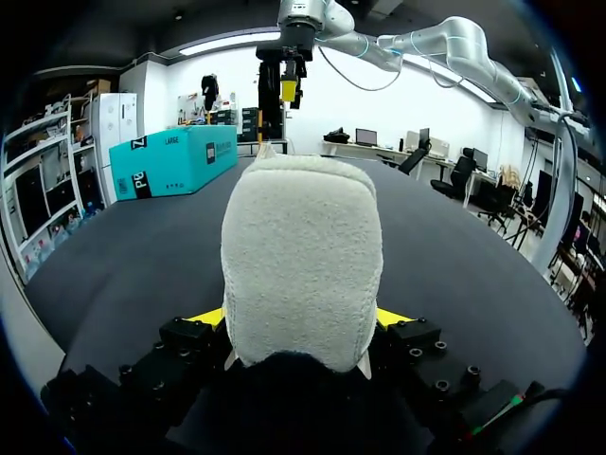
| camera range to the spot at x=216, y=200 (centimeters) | 36.6 |
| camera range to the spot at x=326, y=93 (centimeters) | 253.6 |
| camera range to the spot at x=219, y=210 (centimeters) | 31.9 |
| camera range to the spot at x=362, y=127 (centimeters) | 277.6 |
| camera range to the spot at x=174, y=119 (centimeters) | 263.0 |
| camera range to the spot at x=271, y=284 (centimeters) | 6.3 |
